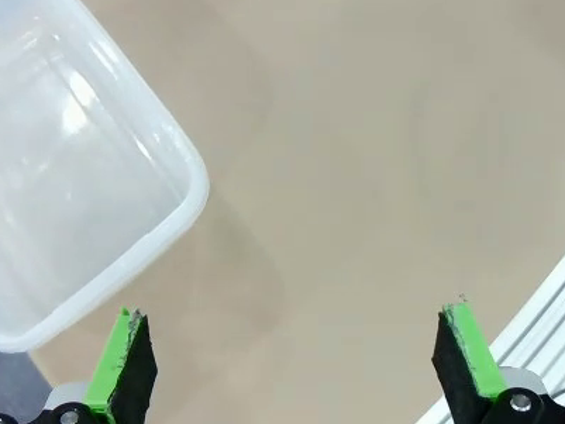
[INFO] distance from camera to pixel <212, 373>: 419mm.
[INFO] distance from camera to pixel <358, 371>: 424mm.
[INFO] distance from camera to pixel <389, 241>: 452mm.
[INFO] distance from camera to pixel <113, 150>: 460mm.
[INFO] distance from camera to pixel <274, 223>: 452mm.
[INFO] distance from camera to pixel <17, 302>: 401mm.
